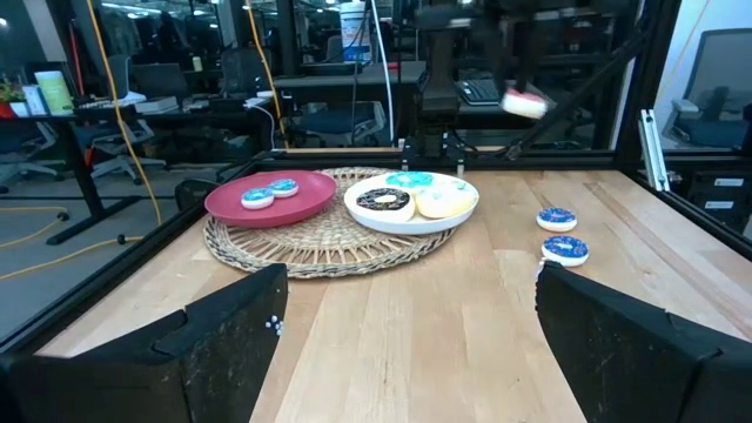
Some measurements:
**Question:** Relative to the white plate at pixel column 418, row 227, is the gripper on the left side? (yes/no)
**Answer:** yes

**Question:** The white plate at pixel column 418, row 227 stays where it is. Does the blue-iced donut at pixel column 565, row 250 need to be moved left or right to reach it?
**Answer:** left

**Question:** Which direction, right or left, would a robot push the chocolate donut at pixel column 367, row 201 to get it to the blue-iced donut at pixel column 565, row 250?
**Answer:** right

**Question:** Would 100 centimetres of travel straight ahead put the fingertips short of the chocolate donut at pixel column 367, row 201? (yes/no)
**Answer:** no

